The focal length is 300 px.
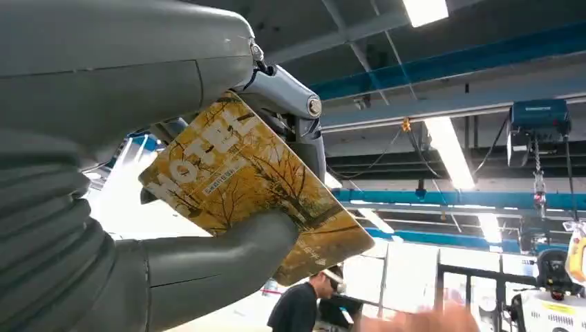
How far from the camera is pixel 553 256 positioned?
1.391 meters

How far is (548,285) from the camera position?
52.71 inches

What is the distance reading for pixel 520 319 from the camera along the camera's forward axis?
130.7cm

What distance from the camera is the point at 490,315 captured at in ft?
4.690
